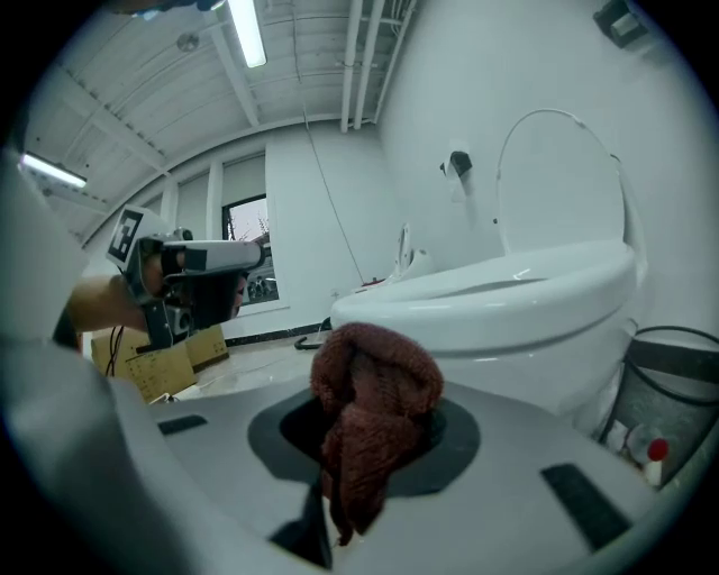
1. What's the z-distance of the point at (354,210) from the camera?
Approx. 186 cm
2. What's the z-distance of the point at (321,199) from the camera?
Approx. 181 cm
3. What's the z-distance of the point at (331,266) from the camera?
Approx. 182 cm
